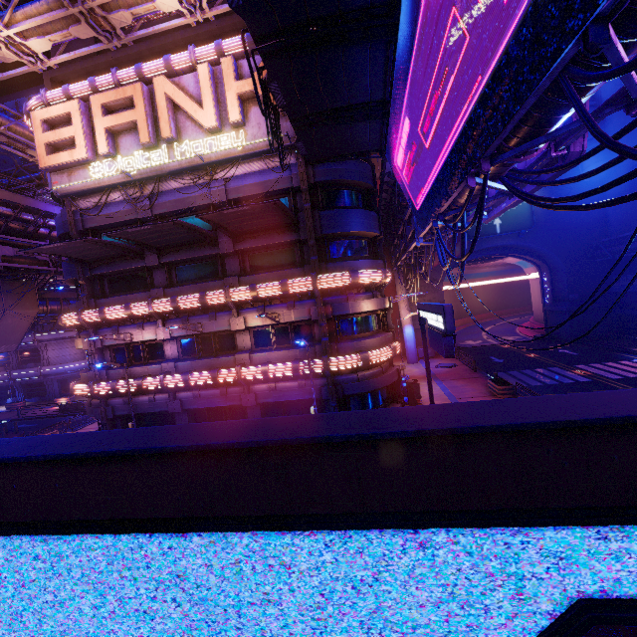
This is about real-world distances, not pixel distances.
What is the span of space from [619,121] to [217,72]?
132 feet

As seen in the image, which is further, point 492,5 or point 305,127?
point 305,127

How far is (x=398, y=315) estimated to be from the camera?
41.0 meters

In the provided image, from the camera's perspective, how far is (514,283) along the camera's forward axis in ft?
242

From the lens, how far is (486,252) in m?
39.4

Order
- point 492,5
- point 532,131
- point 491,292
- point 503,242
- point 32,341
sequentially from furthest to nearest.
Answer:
point 491,292, point 32,341, point 503,242, point 532,131, point 492,5

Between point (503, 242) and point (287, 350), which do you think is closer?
point (287, 350)

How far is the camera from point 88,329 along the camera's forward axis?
20750 millimetres

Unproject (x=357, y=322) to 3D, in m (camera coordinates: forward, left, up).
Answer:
(19.41, -2.40, -0.27)

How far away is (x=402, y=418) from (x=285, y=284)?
16979 mm

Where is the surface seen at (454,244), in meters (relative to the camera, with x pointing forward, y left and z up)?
(13.89, -5.93, 3.23)

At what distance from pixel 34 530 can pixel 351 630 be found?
51.7 inches

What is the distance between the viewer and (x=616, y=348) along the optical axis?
98.1 ft

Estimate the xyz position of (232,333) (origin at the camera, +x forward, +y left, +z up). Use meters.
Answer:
(20.25, 5.47, -0.98)

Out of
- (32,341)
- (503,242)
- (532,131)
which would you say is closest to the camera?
(532,131)

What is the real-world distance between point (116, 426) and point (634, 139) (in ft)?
174

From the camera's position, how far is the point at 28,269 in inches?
1057

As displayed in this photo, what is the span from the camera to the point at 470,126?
746 cm

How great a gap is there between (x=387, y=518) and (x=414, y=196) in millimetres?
15433

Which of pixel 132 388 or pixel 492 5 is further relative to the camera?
pixel 132 388

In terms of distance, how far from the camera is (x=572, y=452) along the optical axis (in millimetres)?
941

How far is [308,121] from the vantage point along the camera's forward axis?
45.3ft

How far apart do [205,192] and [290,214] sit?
632cm
